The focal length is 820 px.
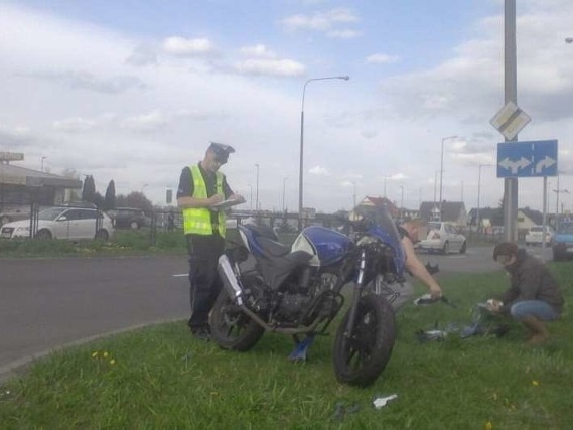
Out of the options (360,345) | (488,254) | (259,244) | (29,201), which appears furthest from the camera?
(488,254)

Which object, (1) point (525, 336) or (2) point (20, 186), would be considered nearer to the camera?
(1) point (525, 336)

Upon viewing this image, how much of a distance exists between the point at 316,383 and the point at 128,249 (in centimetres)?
2067

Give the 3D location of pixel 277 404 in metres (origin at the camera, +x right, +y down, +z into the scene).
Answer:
(-0.05, 1.12, 4.86)

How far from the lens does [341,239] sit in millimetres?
5880

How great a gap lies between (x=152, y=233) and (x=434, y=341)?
2144 centimetres

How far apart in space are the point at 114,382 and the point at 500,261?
3983mm

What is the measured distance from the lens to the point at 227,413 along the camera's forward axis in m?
4.64

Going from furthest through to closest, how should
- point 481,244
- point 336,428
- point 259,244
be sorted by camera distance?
1. point 481,244
2. point 259,244
3. point 336,428

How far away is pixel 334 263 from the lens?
5.86 metres

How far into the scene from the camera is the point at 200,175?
7088 millimetres

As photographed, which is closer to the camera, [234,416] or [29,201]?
[234,416]

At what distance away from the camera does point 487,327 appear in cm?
746

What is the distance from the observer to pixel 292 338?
6.64 metres

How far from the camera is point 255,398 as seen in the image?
4886mm

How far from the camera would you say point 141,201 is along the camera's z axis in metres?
69.7

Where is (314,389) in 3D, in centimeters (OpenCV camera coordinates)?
(18, 112, 526)

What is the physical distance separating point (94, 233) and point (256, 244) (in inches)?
884

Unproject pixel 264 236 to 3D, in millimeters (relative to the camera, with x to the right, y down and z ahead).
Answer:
(-178, 170, 6601)

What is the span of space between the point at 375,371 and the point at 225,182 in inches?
107

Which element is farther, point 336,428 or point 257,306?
point 257,306

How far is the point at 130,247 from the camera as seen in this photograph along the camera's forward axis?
1024 inches

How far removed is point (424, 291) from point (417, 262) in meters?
5.03
